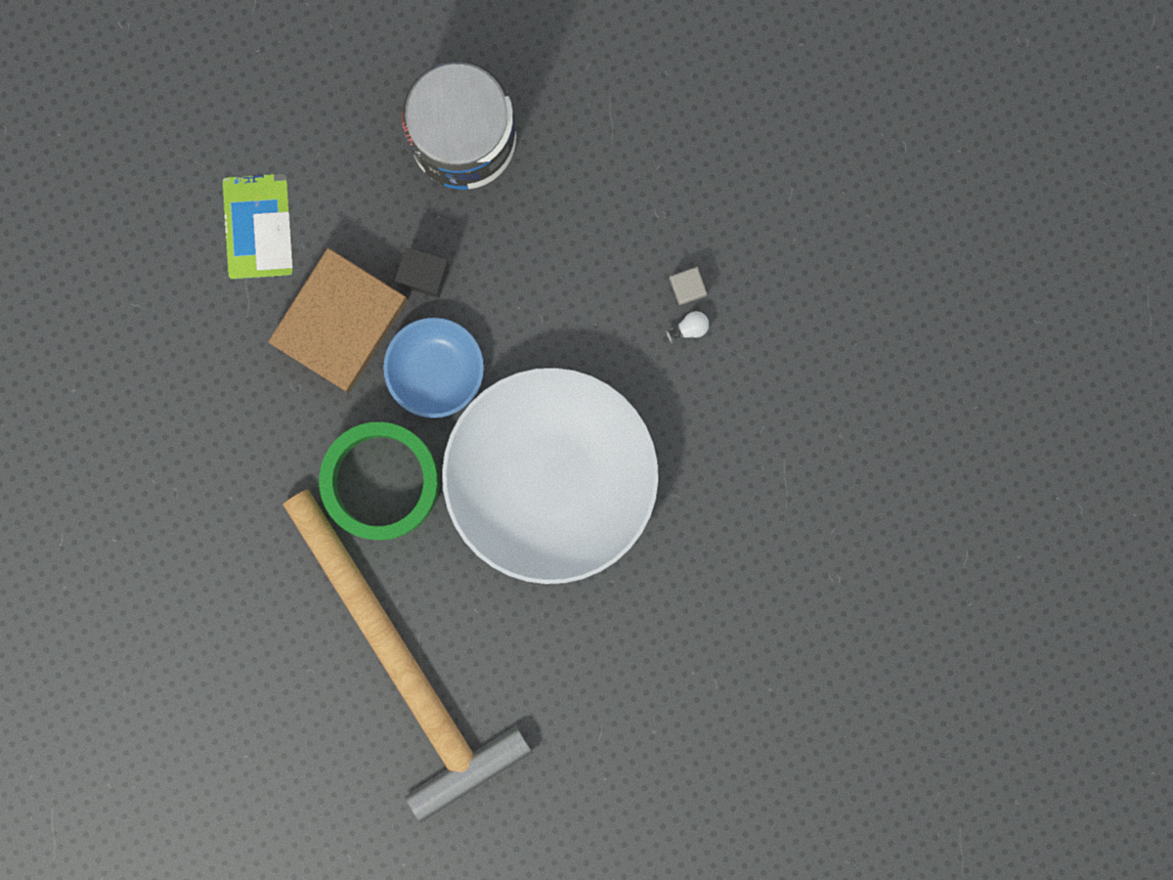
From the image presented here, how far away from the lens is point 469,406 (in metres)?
2.628

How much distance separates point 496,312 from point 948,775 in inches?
21.52

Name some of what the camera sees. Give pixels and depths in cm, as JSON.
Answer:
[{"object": "block", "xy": [688, 286], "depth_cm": 265.5}, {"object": "card", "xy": [257, 226], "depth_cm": 268.1}]

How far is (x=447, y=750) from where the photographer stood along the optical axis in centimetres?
264.0

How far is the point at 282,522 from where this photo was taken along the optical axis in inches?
105.20

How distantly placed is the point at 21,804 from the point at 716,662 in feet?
1.963

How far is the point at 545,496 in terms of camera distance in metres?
2.669

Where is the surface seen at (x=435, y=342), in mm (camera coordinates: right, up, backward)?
(-128, 82, -2673)

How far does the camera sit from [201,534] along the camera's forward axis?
2.672 metres

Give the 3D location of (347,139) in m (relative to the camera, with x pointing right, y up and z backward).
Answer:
(-0.203, 0.255, -2.685)

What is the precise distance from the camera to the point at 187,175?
2.684 metres

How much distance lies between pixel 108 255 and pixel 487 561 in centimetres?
41.7

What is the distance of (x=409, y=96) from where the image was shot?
8.324ft

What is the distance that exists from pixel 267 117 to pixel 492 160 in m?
0.233

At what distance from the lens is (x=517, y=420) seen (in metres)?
2.667
